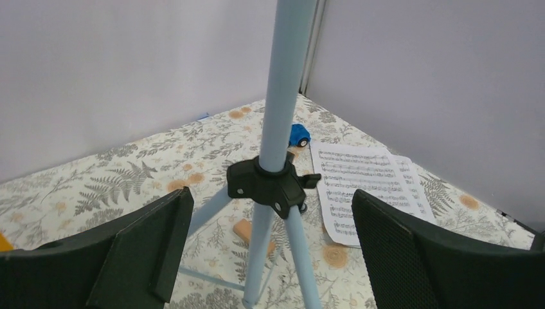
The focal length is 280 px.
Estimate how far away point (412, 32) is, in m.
0.648
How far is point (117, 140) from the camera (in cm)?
59.7
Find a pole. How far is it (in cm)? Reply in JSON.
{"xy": [285, 71], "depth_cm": 16.0}
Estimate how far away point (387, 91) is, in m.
0.747
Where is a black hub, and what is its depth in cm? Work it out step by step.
Pixel: (267, 183)
Edges: (233, 164), (304, 193)
Size in pixels = sqrt((304 - 233)^2 + (193 - 164)^2) = 77 px
True size: about 5.8 cm
Depth = focal length * true size / size in pixels = 280 * 5.8 / 77 = 21.1 cm
